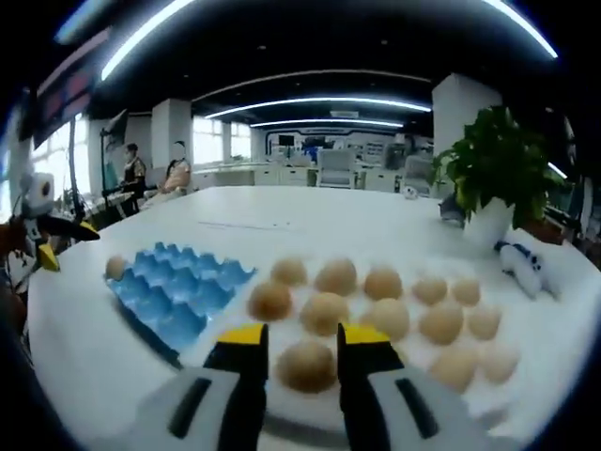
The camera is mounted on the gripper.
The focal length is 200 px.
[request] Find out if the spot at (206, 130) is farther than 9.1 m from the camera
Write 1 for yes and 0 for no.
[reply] 0
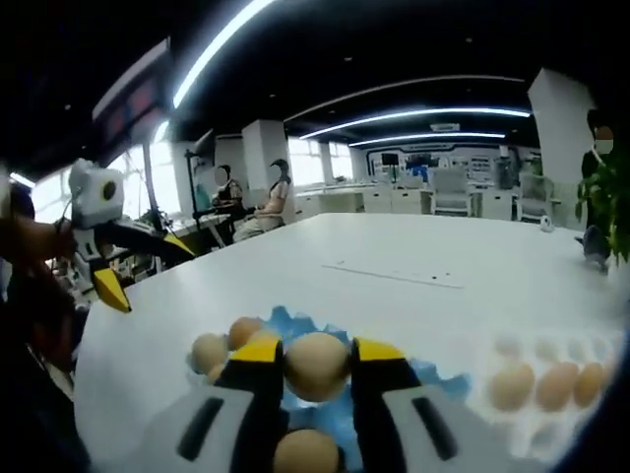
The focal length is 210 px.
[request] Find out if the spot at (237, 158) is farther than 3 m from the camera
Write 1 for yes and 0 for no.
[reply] 1
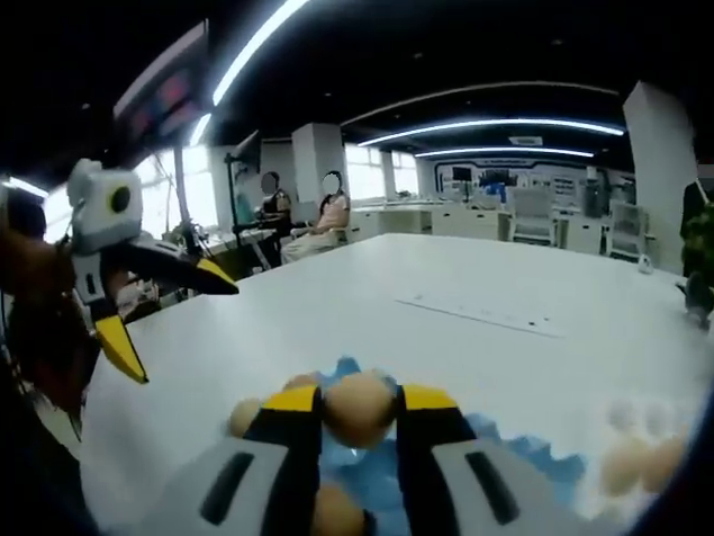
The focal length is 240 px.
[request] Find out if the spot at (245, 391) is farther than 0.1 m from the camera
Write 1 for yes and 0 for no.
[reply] 1
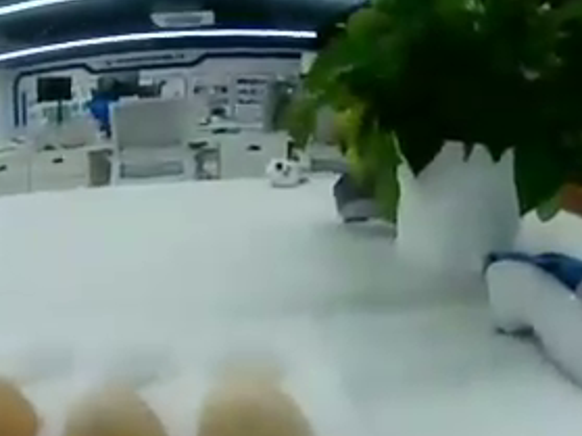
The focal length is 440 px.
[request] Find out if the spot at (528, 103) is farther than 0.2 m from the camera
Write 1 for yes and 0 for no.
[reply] 1
